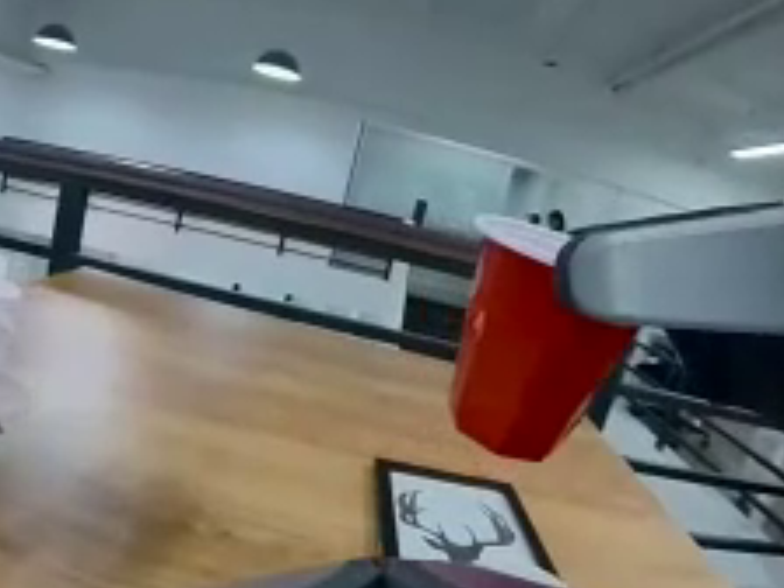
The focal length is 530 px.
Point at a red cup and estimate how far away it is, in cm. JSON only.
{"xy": [537, 348], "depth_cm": 16.5}
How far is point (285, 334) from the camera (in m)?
0.94
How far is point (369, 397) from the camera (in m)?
0.74
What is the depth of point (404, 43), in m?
5.30
